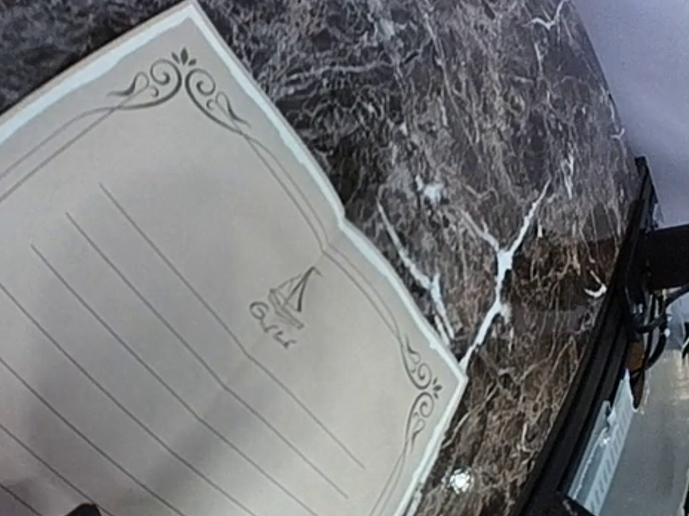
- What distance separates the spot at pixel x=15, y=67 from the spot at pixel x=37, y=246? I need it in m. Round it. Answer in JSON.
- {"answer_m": 0.05}
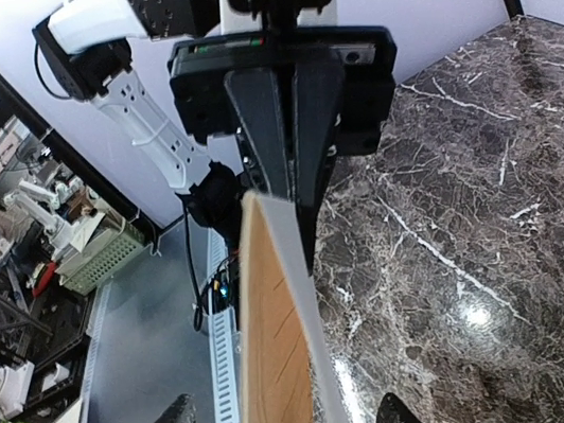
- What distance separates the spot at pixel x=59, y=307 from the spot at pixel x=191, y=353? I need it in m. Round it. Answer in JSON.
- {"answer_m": 3.50}
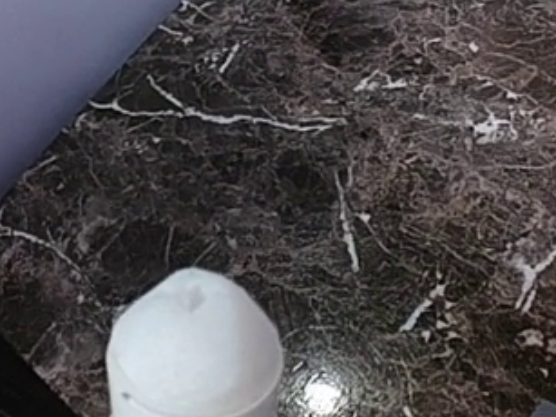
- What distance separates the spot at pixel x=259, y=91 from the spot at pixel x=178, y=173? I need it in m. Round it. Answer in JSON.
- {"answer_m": 0.10}
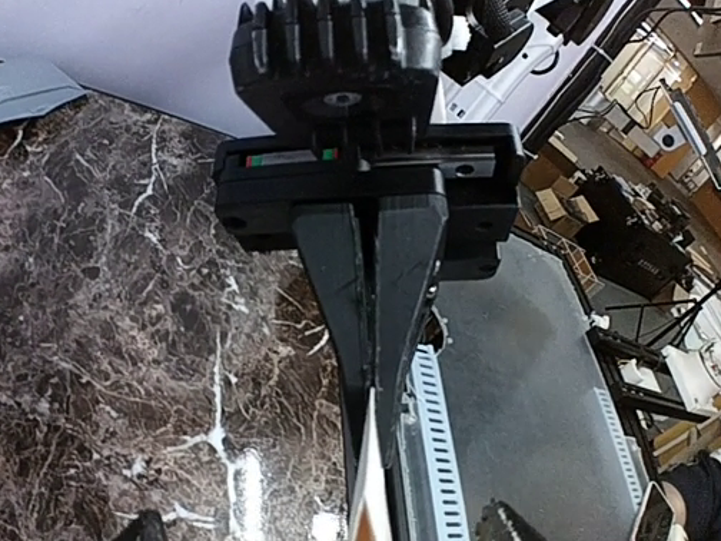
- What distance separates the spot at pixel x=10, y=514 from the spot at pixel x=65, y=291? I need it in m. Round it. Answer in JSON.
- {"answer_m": 0.19}
